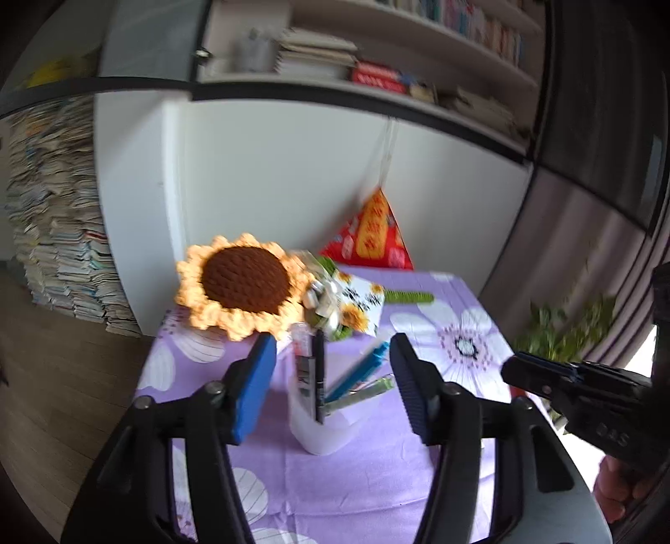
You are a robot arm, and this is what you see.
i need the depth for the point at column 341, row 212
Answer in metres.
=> 0.668 m.
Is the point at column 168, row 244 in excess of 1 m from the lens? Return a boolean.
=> False
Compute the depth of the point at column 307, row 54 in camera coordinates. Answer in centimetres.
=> 45.6 cm.
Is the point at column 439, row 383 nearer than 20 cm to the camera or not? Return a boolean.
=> True
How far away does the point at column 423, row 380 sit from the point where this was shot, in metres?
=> 0.084 m.
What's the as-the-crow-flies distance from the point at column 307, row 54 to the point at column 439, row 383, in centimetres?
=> 69.7 cm.
